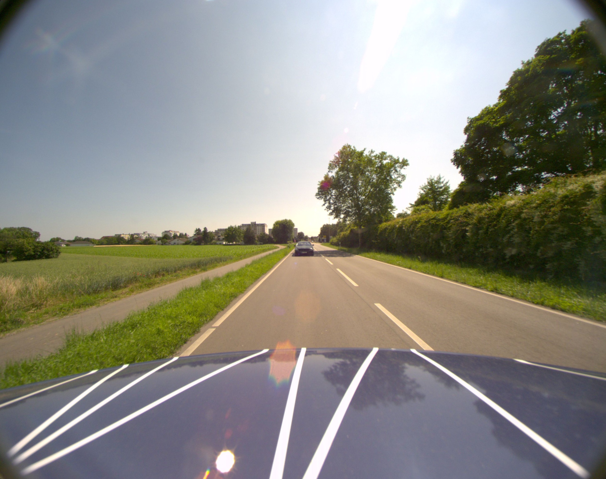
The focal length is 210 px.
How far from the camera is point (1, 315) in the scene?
22.5 feet

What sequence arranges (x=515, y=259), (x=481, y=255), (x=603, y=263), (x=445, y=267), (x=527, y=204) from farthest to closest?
(x=445, y=267)
(x=481, y=255)
(x=515, y=259)
(x=527, y=204)
(x=603, y=263)

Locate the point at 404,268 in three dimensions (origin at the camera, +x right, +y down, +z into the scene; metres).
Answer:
(5.32, 1.40, 11.28)

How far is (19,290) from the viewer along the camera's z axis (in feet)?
25.9

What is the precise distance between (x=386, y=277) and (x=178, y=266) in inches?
544

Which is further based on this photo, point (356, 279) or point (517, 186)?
point (517, 186)

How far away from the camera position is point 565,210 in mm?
6243

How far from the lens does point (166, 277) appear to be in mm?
13090

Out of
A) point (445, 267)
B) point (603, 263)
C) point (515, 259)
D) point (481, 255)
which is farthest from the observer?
point (445, 267)

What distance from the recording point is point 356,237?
35.3 meters

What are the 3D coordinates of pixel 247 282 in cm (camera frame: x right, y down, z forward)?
(-218, 155, 812)

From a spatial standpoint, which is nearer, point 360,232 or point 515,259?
point 515,259

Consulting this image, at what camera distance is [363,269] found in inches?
457

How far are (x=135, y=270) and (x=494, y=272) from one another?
61.3ft

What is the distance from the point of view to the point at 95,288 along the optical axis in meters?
9.49

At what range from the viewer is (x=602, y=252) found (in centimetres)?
523

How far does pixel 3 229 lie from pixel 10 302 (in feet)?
258

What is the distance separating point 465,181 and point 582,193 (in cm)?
1099

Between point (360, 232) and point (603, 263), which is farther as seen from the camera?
point (360, 232)

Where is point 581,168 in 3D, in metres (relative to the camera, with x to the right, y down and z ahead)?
(12.42, -3.28, 9.54)

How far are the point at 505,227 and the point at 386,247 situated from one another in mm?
12134

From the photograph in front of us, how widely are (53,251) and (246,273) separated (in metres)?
50.7

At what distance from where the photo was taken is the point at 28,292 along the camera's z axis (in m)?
8.51
